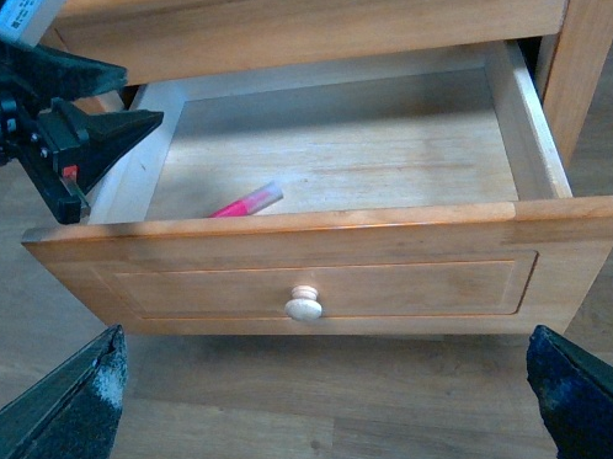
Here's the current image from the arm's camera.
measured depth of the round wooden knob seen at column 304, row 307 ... 0.32 m
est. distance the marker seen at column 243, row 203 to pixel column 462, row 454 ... 0.38 m
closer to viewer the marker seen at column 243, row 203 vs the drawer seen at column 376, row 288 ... the drawer
